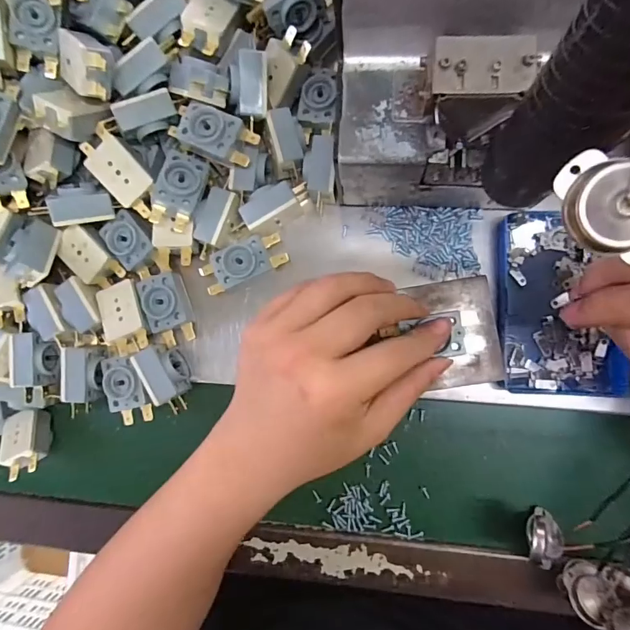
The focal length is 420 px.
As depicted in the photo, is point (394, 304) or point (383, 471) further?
point (383, 471)

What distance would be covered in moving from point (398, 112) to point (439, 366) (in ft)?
0.447

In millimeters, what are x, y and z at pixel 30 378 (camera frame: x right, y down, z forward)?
(-195, 44, 288)

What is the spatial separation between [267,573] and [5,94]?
35.4 centimetres

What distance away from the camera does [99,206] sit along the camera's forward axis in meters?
0.277

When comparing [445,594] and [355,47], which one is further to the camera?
[445,594]

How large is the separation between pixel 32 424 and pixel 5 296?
9.9 centimetres

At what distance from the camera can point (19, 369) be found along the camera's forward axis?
0.285 meters

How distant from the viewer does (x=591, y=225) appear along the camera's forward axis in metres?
0.119

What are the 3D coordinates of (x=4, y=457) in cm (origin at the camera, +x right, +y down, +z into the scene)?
(-22.6, 10.3, 30.5)

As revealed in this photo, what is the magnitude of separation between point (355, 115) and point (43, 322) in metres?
0.243

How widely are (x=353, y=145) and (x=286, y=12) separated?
0.119m

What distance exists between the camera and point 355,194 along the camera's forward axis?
0.262m

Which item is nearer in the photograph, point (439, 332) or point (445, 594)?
point (439, 332)

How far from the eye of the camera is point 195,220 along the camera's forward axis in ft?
0.909

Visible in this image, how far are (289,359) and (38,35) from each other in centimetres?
24.7

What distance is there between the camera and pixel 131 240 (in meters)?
0.285

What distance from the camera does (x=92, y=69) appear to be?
241 mm

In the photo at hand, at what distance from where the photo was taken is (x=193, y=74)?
0.248 metres

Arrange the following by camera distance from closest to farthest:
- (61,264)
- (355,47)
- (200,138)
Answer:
(355,47) → (200,138) → (61,264)

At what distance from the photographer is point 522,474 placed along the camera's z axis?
29.8 centimetres

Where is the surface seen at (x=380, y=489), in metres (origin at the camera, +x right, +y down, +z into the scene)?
(0.047, 0.125, 0.301)

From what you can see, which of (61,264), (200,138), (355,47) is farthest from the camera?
(61,264)
